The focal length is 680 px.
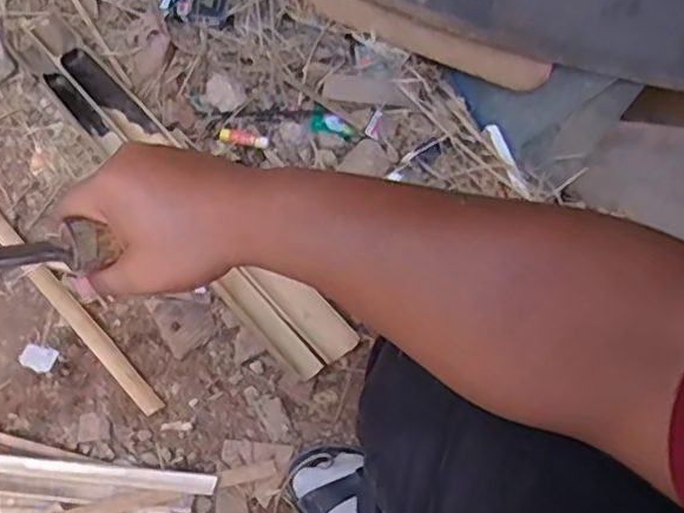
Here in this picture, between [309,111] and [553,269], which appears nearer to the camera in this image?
[553,269]

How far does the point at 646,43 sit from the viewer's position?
835 millimetres

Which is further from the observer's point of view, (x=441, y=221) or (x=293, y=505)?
(x=293, y=505)

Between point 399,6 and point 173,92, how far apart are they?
0.361m

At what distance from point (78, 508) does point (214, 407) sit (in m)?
0.197

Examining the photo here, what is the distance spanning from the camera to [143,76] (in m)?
1.078

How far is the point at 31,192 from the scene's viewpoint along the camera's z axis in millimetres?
1000

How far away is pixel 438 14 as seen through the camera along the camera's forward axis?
3.182 feet

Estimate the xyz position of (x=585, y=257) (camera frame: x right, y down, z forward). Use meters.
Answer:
(0.107, 0.001, 0.318)

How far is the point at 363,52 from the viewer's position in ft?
3.537

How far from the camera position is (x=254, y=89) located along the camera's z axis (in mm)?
1063

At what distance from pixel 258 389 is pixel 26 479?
290mm

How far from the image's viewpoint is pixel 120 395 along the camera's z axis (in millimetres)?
842

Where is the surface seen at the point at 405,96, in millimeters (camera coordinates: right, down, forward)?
(88, -233, 1028)

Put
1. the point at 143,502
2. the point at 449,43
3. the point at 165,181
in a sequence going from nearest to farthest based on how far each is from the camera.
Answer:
the point at 165,181 < the point at 143,502 < the point at 449,43

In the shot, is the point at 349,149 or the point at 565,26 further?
the point at 349,149

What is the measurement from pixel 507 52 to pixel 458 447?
69.4 cm

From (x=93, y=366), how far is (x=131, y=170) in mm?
576

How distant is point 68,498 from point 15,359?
0.227 meters

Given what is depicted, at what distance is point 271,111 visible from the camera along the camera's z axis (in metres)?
1.057

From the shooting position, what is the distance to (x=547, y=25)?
89.1cm

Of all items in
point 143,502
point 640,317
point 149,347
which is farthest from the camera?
point 149,347

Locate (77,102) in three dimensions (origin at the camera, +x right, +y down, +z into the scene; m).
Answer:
(-0.411, -0.238, 1.035)
